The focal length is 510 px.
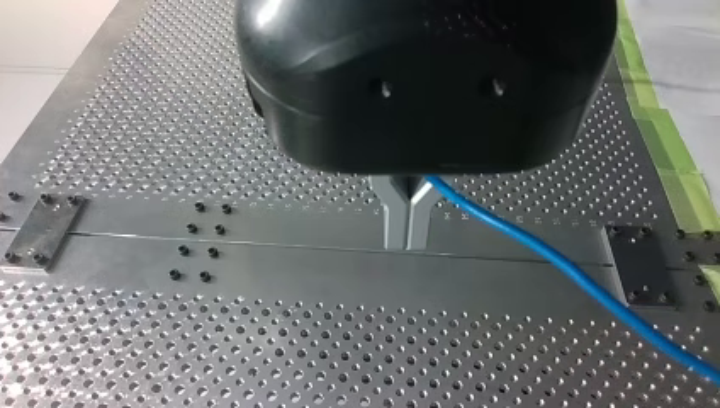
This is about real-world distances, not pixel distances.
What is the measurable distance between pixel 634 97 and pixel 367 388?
552mm

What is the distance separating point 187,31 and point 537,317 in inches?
26.22

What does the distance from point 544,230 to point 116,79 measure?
606 millimetres

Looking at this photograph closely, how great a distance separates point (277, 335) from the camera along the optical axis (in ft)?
1.576

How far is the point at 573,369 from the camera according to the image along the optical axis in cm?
46.4

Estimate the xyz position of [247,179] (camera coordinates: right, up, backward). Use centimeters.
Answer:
(-14.0, 4.8, -60.8)

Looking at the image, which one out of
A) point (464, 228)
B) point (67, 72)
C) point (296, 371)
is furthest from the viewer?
point (67, 72)

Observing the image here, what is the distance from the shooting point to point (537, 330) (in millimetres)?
489

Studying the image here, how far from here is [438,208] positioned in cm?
58.5

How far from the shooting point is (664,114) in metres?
0.692

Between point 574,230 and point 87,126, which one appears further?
point 87,126

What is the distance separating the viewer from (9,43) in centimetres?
79.5

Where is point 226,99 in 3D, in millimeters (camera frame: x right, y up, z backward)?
(-189, 164, -702)

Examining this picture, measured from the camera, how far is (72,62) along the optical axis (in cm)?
76.0

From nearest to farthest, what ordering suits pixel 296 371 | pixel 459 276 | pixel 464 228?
pixel 296 371
pixel 459 276
pixel 464 228

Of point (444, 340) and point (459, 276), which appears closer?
point (444, 340)

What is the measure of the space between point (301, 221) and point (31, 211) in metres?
0.295

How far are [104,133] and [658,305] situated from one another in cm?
66.1

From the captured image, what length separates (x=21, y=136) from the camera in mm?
648

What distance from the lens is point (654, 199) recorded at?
59.5 centimetres

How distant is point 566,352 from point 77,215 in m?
0.524

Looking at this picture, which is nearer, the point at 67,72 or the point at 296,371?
the point at 296,371

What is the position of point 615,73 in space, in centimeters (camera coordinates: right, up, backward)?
(36.1, 21.1, -74.9)
